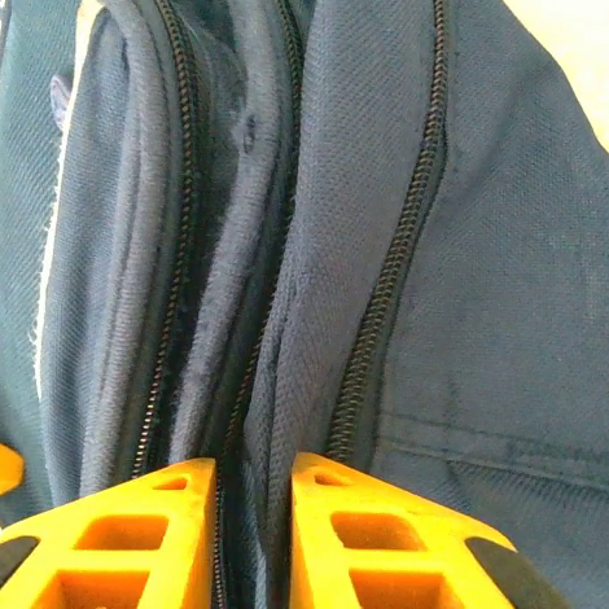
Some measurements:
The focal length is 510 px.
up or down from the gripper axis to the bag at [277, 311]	up
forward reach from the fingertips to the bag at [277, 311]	1.2 centimeters
